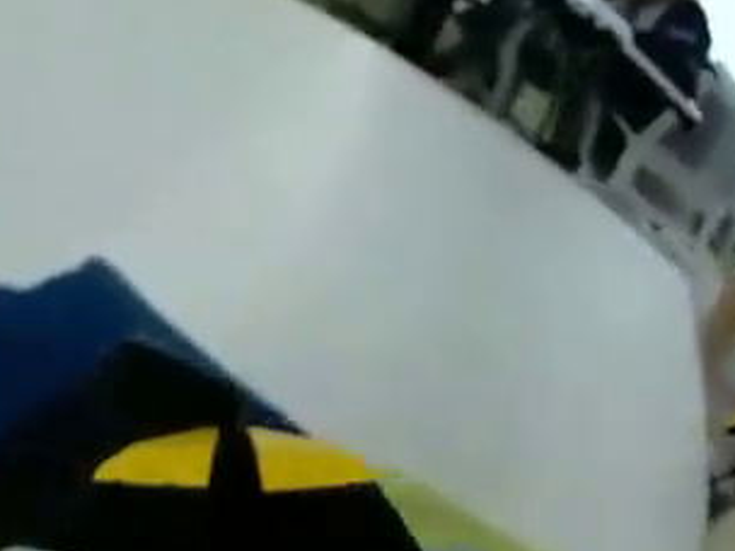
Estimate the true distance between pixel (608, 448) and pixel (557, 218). 20.4 centimetres
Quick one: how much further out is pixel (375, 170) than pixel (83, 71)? 7.1 centimetres
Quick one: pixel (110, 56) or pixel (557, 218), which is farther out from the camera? pixel (557, 218)
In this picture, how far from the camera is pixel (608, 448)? 28.3 centimetres
